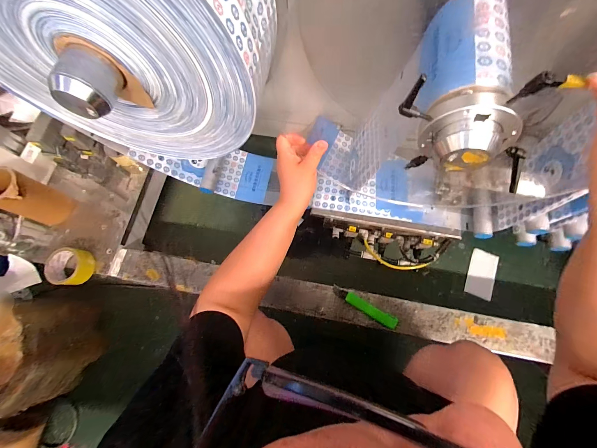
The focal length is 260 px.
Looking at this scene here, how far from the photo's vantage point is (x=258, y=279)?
0.42 metres

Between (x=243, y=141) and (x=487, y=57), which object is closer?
(x=487, y=57)

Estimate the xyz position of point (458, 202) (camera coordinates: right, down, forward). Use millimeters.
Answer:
(408, -56, 673)

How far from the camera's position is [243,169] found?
0.78m

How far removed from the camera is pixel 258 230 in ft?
1.40

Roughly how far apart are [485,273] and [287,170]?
2.693ft

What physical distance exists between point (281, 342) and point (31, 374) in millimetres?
546

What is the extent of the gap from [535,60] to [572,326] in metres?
0.44

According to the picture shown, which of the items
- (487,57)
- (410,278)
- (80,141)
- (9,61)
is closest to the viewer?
(487,57)

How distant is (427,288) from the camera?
0.86m

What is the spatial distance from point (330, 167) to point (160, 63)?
467 millimetres

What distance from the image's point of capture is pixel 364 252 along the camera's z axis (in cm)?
71.0

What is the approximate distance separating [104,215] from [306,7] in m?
0.74

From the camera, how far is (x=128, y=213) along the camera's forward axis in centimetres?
72.6

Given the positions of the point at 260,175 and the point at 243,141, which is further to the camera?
the point at 260,175

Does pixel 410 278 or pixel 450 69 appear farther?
pixel 410 278

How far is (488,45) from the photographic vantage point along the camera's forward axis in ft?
1.02

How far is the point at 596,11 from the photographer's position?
402mm

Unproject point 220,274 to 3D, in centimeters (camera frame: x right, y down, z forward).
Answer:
(-12.1, 7.8, 41.0)

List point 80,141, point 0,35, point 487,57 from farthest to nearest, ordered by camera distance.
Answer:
point 80,141, point 0,35, point 487,57

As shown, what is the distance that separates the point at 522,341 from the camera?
24.64 inches

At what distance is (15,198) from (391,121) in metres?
0.78

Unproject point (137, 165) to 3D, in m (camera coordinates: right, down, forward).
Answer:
(-0.495, -0.179, 0.809)
